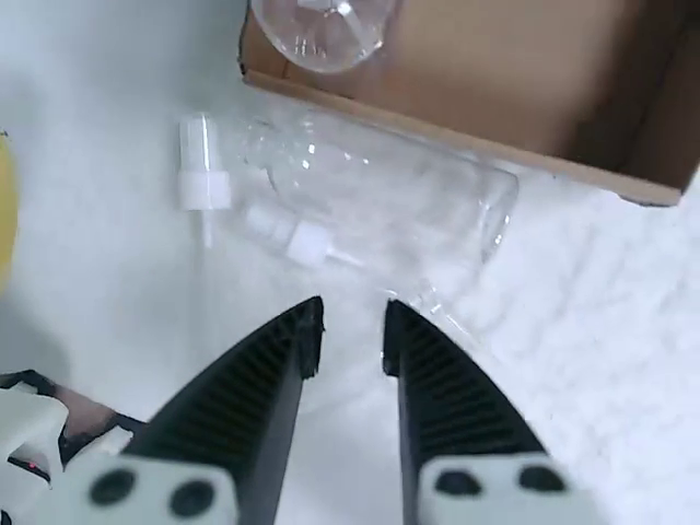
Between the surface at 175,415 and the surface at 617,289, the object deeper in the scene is the surface at 617,289.
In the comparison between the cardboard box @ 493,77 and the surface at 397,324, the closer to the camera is the surface at 397,324.
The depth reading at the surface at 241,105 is 21.9 centimetres.
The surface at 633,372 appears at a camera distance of 23.0 centimetres.
